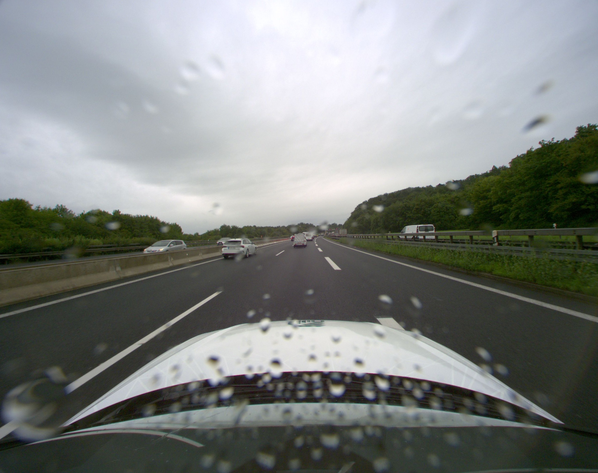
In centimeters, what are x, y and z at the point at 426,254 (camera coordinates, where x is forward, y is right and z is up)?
(1234, 679, -103)

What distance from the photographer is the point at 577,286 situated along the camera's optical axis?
209 inches

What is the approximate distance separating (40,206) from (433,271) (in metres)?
75.5

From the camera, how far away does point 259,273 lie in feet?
30.6

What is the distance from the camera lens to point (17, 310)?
5.00 metres

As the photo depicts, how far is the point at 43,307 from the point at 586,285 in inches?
494

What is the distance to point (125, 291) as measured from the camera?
6.78 meters

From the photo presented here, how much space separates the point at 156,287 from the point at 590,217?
3860cm

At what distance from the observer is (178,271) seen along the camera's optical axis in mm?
10349

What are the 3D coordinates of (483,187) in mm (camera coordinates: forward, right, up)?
(45591, 36732, 9559)

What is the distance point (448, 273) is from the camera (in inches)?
339

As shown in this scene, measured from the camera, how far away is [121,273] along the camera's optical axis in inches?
352

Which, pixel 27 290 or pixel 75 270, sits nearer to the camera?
pixel 27 290

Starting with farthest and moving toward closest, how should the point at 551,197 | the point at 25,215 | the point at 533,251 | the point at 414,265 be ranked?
the point at 25,215 → the point at 551,197 → the point at 414,265 → the point at 533,251

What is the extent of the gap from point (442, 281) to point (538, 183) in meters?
34.4

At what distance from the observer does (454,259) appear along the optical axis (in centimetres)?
1014

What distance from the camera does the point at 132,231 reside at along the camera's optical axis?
227ft

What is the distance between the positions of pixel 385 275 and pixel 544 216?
39.0 m

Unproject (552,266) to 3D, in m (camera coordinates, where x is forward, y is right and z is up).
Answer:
(5.90, 6.57, -0.81)

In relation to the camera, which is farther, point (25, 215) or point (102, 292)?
point (25, 215)

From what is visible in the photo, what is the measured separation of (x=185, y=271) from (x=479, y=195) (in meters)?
56.7

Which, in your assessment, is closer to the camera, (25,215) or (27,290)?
(27,290)

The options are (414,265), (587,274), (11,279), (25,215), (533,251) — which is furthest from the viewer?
(25,215)
